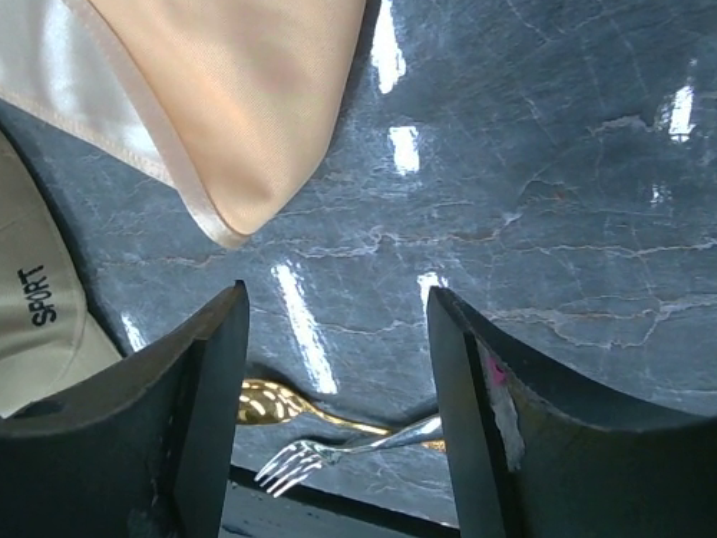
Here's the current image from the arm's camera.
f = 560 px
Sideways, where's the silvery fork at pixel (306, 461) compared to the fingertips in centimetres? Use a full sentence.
The arm's lateral step to align the jaws with the silvery fork at pixel (306, 461) is 1.9 cm left.

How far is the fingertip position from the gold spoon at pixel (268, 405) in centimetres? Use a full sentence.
The straight-line distance between the gripper tips and the gold spoon at pixel (268, 405) is 14.4 cm.

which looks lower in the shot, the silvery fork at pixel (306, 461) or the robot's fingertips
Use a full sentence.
In the shot, the silvery fork at pixel (306, 461) appears lower than the robot's fingertips.

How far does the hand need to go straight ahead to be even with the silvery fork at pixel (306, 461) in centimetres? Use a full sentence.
Along the gripper's pointing direction, the silvery fork at pixel (306, 461) lies ahead of the fingertips by 1.7 cm.

